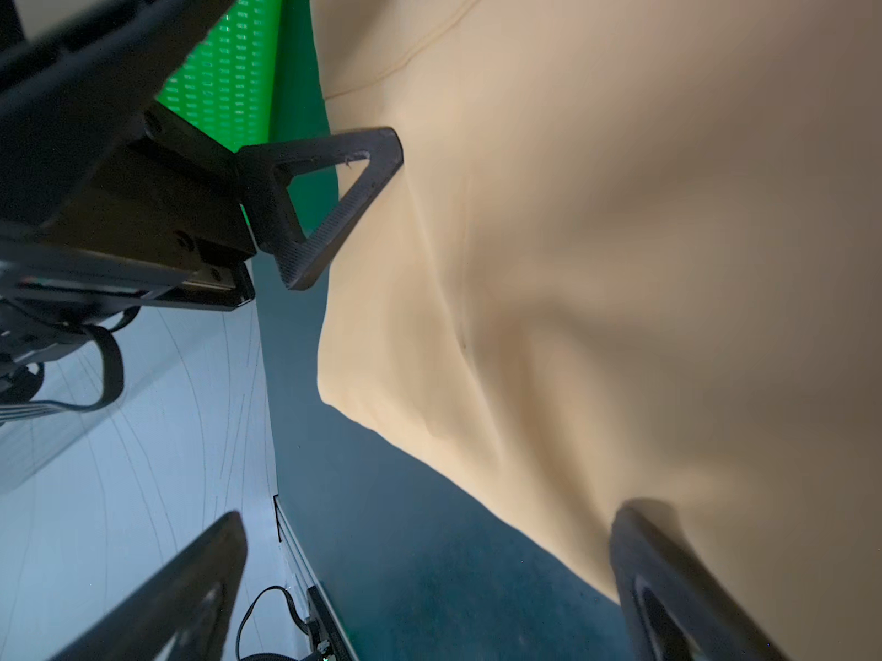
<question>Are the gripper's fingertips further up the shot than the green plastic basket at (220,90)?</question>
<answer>No.</answer>
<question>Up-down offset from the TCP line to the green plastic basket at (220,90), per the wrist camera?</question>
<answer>Up: 10.9 centimetres.</answer>
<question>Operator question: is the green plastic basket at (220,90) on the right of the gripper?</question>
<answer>No.</answer>
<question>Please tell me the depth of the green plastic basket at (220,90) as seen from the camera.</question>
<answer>Around 29.6 centimetres.</answer>
